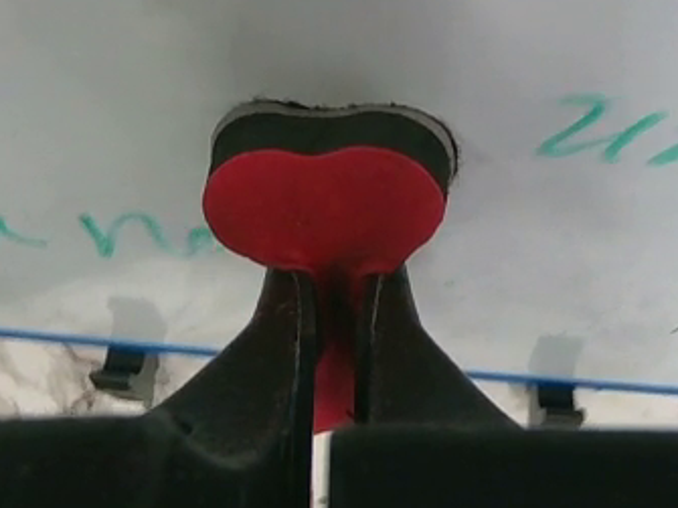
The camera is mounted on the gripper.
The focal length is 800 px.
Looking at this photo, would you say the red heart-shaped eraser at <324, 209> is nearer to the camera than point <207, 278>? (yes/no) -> yes
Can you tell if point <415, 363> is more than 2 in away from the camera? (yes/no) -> yes
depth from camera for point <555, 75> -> Approximately 10.4 cm.
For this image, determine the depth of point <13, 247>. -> That's 19.0 cm.
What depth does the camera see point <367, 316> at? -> Depth: 11.3 cm.
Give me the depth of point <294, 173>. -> About 11.4 cm from the camera.
